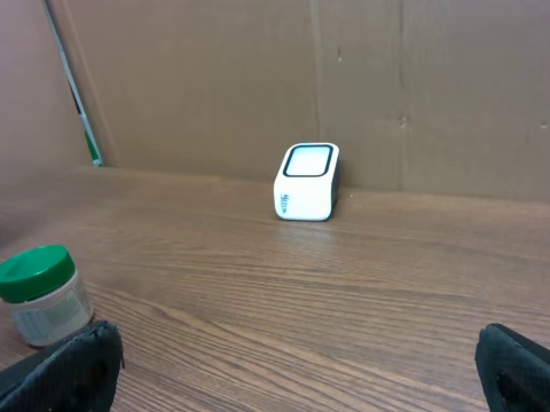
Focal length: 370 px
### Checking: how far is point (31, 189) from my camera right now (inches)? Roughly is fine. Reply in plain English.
The depth of point (31, 189) is 36 in.

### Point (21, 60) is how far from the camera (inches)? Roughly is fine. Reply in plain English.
The depth of point (21, 60) is 37 in.

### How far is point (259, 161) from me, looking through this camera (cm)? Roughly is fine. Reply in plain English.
The distance between the lens and point (259, 161) is 77 cm.

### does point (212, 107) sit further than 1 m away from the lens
no

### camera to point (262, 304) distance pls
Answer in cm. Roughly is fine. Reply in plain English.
The distance from the camera to point (262, 304) is 40 cm.

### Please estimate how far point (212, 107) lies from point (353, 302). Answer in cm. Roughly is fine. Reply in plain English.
distance from point (212, 107) to point (353, 302) is roughly 54 cm

